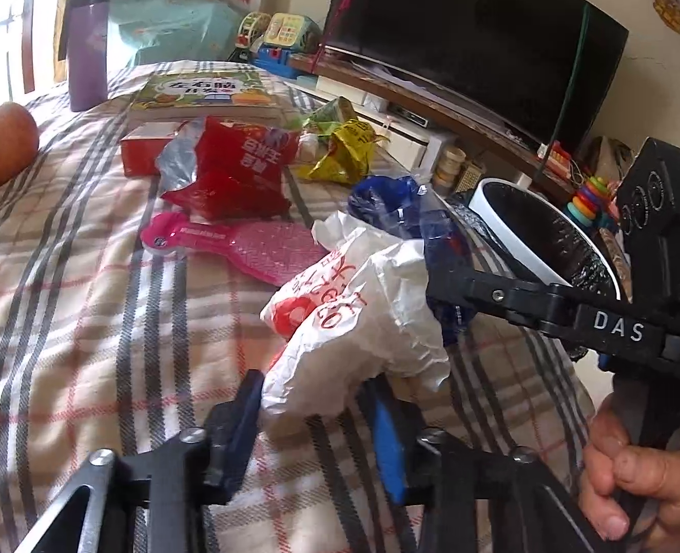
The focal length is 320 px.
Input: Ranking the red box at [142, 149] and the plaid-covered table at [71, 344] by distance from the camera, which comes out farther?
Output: The red box, it's more distant.
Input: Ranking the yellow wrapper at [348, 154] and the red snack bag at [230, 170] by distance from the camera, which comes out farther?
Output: The yellow wrapper, it's more distant.
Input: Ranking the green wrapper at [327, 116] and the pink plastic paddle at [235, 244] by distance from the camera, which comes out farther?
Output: The green wrapper, it's more distant.
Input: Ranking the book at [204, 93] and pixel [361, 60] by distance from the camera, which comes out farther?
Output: Pixel [361, 60], it's more distant.
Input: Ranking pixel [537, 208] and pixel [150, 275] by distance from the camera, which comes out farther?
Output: Pixel [537, 208], it's more distant.
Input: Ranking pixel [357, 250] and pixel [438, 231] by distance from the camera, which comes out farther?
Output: Pixel [438, 231], it's more distant.
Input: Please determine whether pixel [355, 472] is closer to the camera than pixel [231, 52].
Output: yes
